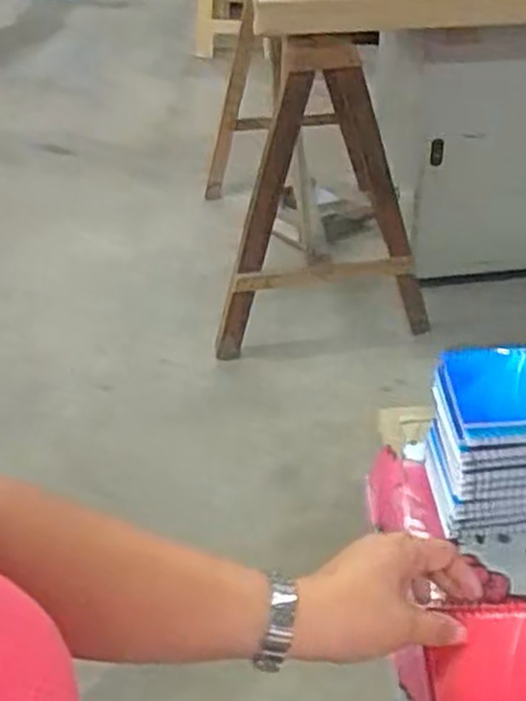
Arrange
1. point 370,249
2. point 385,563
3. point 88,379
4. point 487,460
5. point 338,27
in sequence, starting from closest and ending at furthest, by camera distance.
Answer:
1. point 385,563
2. point 487,460
3. point 338,27
4. point 88,379
5. point 370,249

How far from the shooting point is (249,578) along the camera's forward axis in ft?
1.626

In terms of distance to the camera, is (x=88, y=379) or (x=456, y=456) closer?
(x=456, y=456)

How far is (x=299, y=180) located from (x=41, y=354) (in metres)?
0.739

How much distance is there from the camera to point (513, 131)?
1732 mm

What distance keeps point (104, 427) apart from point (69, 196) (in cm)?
93.2

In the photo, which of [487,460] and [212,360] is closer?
[487,460]

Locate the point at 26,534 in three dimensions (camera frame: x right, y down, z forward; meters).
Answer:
(-0.134, 0.103, 0.482)

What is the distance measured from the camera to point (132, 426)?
1.710 m

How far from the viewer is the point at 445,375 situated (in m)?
0.616

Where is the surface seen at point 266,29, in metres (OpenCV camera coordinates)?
(0.004, -0.553, 1.331)

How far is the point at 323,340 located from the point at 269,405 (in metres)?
0.233

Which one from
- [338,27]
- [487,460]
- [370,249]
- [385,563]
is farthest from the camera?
[370,249]

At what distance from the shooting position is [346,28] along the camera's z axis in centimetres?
132.7

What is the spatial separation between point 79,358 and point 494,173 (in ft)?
3.428

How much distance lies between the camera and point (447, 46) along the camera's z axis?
157.2 centimetres

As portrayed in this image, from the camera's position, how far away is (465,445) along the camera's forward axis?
0.576m

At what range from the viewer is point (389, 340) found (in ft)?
6.058

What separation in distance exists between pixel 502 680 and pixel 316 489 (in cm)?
106.3

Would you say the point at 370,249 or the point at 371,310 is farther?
the point at 370,249

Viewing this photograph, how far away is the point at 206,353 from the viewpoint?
72.43 inches

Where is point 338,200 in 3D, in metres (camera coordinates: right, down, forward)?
(0.219, -0.438, 2.277)

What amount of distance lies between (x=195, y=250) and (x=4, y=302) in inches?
19.92
